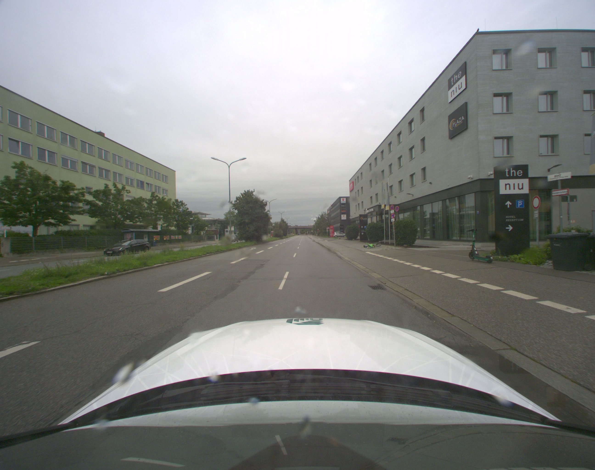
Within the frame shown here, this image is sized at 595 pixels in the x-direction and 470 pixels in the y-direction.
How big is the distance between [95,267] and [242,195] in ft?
88.2

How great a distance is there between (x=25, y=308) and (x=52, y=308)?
49 cm

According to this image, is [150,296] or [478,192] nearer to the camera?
[150,296]

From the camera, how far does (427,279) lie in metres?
6.54

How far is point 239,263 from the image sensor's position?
11.8 m

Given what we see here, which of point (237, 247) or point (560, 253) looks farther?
point (237, 247)

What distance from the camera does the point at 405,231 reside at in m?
18.9

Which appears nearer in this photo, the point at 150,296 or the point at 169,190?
the point at 150,296

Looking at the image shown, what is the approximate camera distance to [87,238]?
25.7 m

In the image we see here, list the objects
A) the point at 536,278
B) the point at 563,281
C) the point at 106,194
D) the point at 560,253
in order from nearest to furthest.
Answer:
1. the point at 563,281
2. the point at 536,278
3. the point at 560,253
4. the point at 106,194

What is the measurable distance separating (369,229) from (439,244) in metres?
9.25

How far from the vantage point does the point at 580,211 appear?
1603cm

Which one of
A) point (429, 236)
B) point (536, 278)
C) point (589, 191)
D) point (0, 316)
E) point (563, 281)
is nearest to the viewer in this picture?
point (0, 316)

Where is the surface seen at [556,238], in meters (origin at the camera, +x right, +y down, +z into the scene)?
(7.30, 0.14, 6.38)

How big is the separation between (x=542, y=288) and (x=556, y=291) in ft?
1.07

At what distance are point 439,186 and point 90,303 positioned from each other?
24646mm

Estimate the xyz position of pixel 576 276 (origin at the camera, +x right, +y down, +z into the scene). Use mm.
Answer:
(6731, 1036, 5456)

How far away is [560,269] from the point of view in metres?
6.28

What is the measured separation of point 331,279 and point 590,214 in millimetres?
21752

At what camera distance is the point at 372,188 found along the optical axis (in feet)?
136

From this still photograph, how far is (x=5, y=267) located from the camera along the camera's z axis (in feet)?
48.0

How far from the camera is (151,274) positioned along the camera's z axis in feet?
28.9

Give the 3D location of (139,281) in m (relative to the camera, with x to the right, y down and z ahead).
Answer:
(-5.44, 1.58, 7.48)
